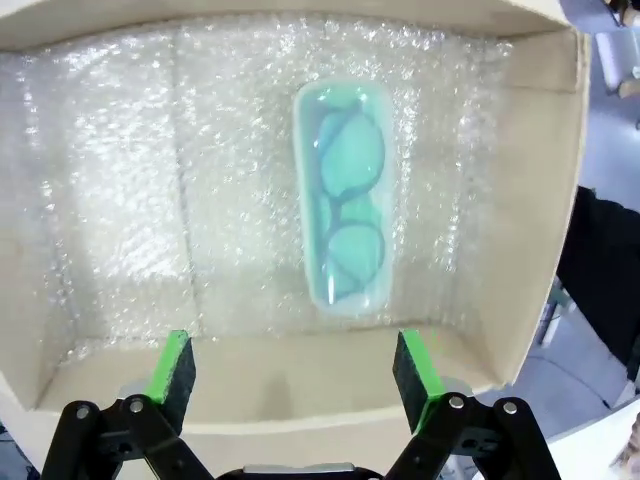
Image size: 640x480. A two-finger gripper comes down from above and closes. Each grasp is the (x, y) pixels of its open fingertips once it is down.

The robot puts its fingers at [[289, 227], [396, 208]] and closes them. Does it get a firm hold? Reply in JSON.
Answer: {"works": true}

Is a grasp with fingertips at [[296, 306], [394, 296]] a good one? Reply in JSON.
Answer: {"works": false, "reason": "slips"}

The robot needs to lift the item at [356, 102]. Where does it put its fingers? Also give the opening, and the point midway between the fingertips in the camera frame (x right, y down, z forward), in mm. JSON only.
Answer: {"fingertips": [[282, 204], [401, 199]], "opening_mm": 86, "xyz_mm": [16, -32, 252]}

